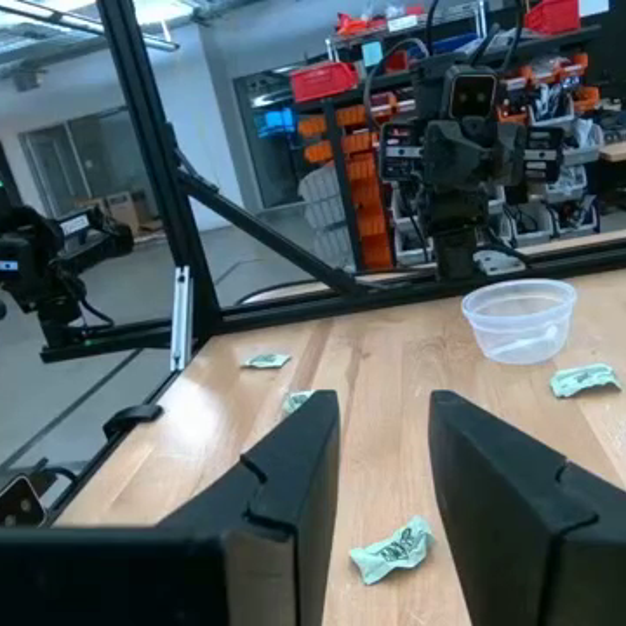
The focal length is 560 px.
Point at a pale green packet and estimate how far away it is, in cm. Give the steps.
Pixel: (576, 379)
Edges: (552, 385), (614, 375)
Apparent span = √((614 − 552)² + (385 − 375)²) = 63 px
Physical span ≈ 5.0 cm
Depth = focal length × physical span ÷ apparent span = 560 × 5.0 ÷ 63 = 44.4 cm
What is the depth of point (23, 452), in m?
2.36
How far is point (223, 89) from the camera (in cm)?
528.5
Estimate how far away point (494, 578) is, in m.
0.07
